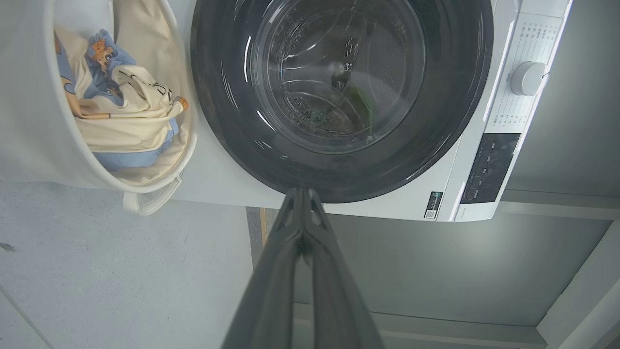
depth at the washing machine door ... 0.47 m
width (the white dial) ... 0.05 m
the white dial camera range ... 0.38 m
